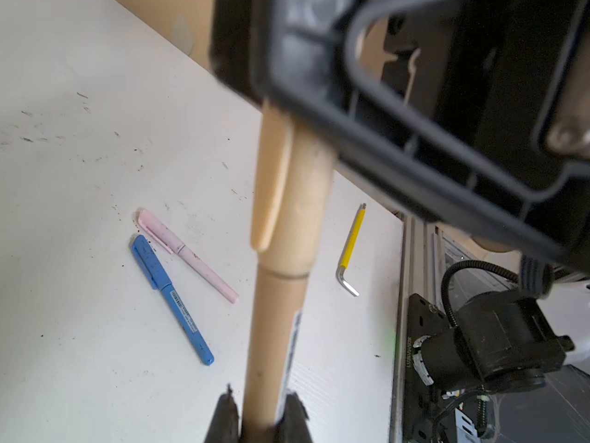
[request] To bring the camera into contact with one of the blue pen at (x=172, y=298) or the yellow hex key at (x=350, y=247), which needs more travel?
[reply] The yellow hex key
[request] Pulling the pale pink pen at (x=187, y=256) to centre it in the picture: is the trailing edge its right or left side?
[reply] Left
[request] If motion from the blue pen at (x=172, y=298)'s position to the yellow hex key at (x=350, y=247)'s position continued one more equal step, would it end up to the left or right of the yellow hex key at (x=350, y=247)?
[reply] Right
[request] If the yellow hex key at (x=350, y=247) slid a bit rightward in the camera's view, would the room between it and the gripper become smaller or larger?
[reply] Larger
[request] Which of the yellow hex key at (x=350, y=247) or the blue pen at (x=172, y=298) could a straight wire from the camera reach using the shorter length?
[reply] The blue pen
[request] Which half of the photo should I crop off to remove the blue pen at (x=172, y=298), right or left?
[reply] Left
